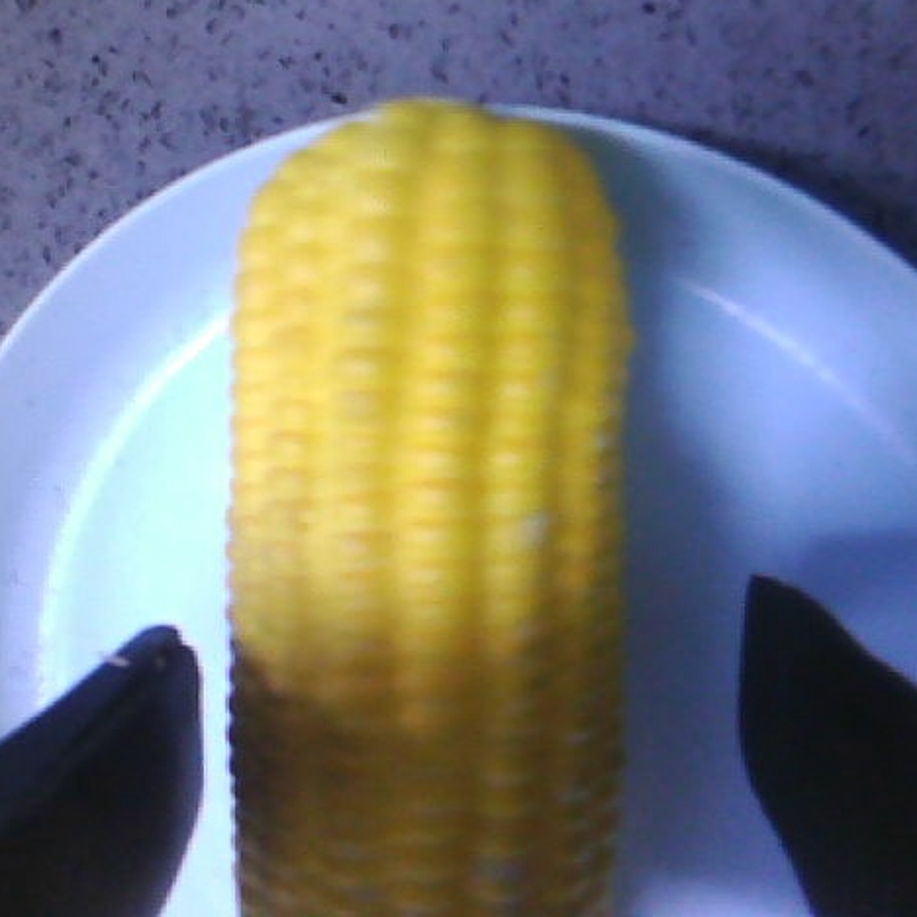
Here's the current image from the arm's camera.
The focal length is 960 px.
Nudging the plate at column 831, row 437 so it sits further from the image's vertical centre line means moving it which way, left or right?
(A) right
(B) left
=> (A)
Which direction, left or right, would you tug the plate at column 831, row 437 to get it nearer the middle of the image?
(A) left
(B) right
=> (A)
